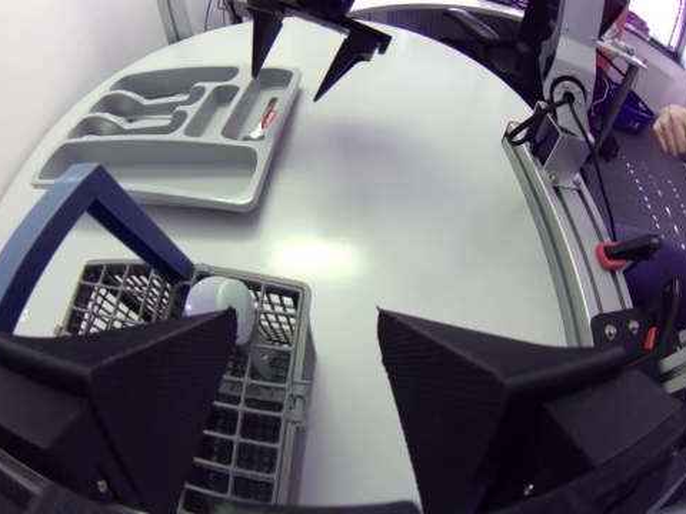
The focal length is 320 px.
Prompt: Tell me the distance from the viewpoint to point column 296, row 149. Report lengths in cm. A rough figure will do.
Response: 38

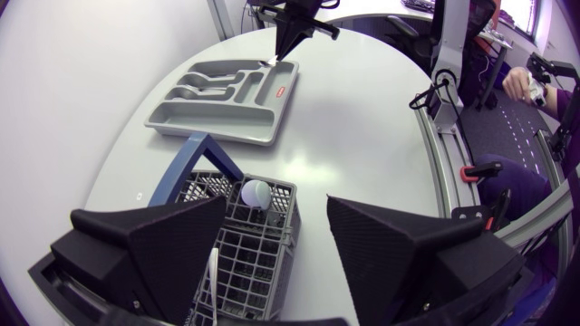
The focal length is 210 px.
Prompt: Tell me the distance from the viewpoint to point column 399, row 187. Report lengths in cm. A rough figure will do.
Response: 31

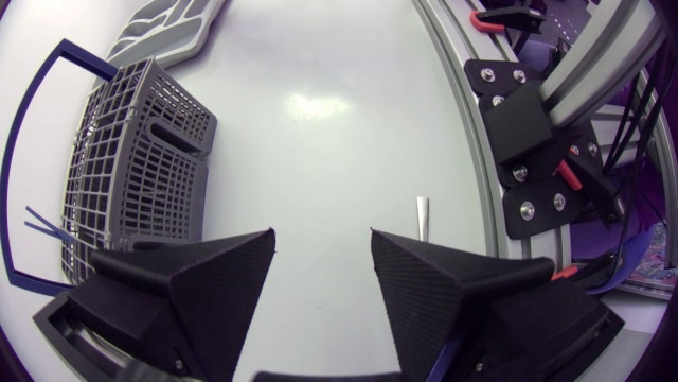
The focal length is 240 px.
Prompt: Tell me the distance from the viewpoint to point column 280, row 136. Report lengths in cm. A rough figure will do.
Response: 24

